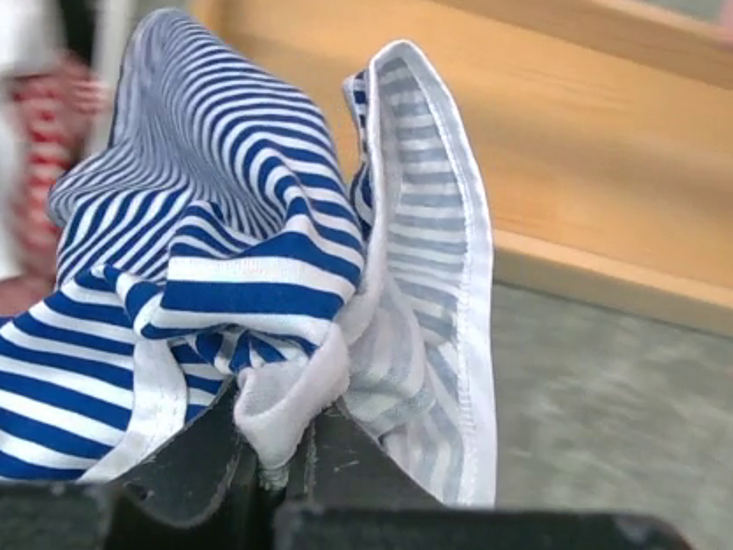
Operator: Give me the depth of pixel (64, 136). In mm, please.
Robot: 340 millimetres.
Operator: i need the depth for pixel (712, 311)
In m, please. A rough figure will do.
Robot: 0.51 metres.
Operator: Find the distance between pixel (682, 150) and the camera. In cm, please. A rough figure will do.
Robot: 58 centimetres.
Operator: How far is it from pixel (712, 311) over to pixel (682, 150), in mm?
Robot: 150 millimetres.
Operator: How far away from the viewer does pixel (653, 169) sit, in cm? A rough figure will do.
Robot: 57 centimetres.
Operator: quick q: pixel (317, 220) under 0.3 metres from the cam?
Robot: Yes.
